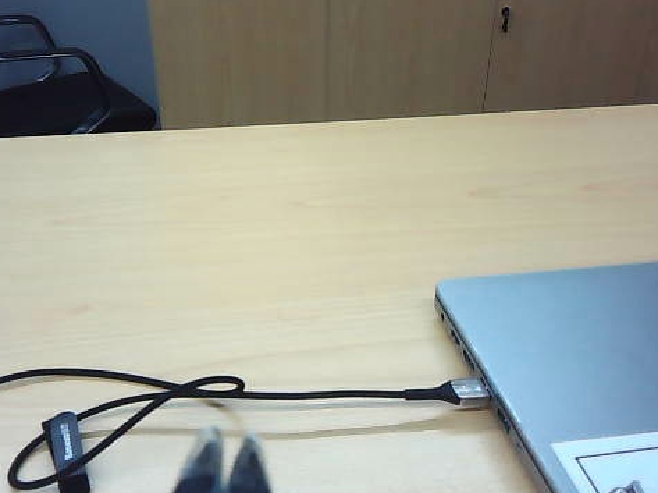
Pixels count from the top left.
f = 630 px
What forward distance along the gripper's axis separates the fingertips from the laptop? approximately 190mm
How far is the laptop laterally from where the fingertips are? right by 166mm
